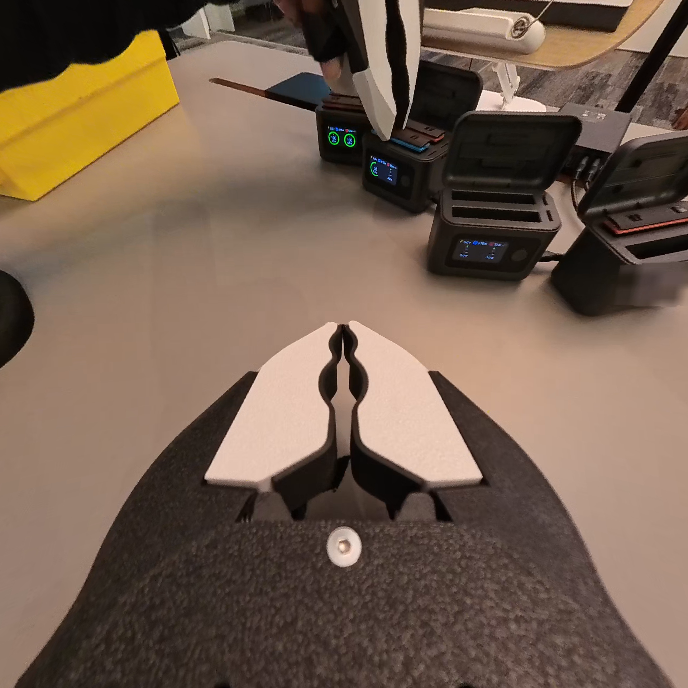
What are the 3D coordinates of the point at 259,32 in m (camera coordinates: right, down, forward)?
(-0.906, -3.362, 3.111)

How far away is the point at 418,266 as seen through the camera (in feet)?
0.782

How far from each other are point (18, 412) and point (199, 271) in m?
0.147

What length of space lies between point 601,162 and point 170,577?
415mm

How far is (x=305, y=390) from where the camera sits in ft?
0.289

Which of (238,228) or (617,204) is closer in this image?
(617,204)

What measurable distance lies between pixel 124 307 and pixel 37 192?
21.9cm

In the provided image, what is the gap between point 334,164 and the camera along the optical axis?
328 mm

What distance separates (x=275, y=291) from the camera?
0.229 meters

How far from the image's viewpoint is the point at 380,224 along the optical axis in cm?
26.9

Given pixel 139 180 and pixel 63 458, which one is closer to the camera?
pixel 63 458

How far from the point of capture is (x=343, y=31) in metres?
0.183

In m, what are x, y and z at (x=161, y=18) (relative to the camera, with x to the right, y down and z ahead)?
(-0.132, -0.236, 0.209)

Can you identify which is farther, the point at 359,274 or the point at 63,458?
the point at 359,274

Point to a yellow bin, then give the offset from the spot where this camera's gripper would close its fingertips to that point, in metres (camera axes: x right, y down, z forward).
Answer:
(85, 123), offset (-0.295, -0.244, 0.186)

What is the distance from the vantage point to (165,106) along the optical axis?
417 mm

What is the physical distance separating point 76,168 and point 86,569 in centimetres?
41.3

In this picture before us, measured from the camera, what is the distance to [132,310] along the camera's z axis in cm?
22.4
